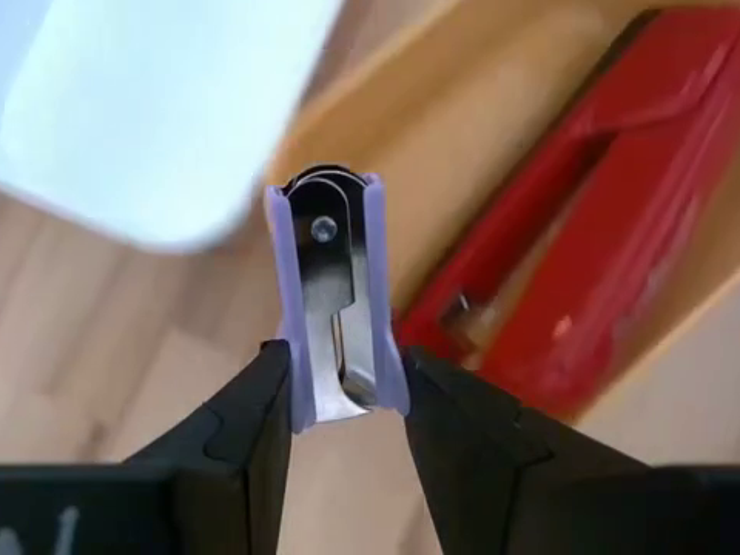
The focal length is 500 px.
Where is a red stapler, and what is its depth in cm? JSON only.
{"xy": [620, 170], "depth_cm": 17.7}
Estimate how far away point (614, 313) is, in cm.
16.8
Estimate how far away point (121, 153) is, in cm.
22.4
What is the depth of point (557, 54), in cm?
23.0
